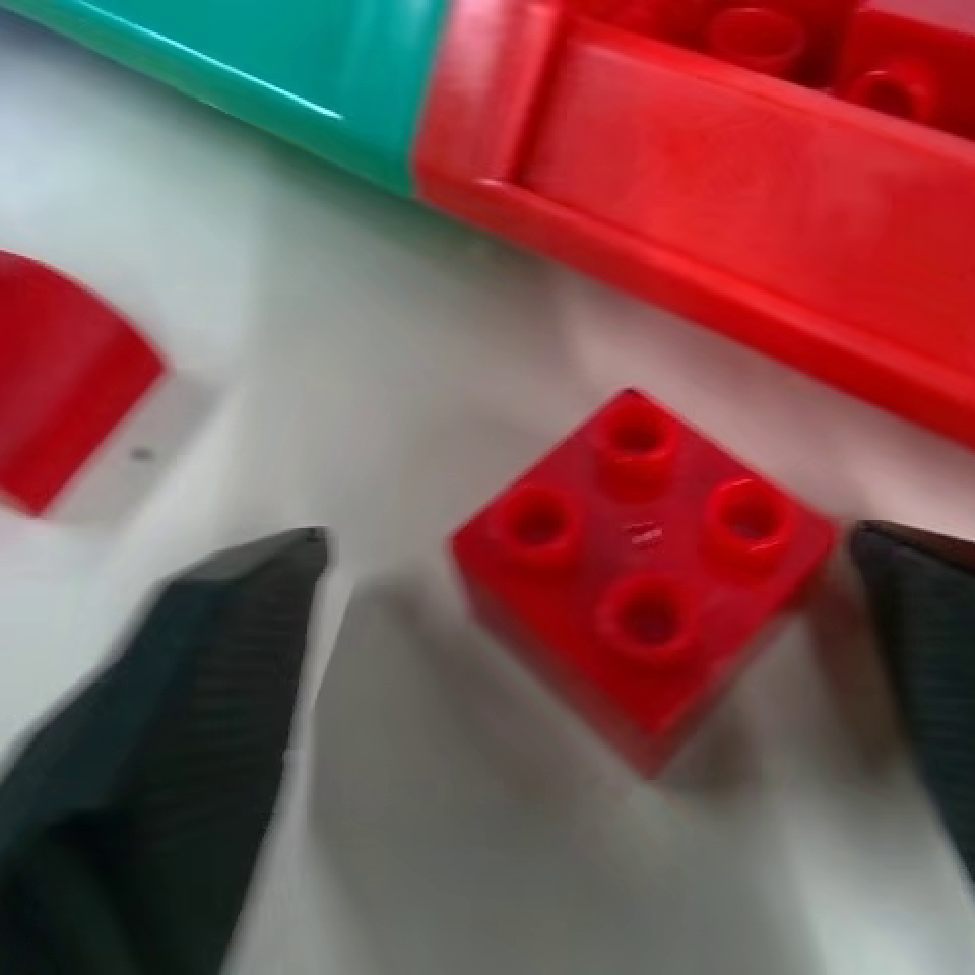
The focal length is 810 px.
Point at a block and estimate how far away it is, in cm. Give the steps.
Location: (640, 571)
Endpoints: (526, 472), (748, 656)
Span in the image = sqrt((748 - 526)^2 + (656 - 472)^2) = 288 px
Physical span ≈ 3.2 cm
Distance from the camera = focal length * physical span / span in the image = 810 * 3.2 / 288 = 9.0 cm
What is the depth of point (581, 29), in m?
0.083
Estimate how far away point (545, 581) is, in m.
0.088
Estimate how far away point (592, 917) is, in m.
0.086
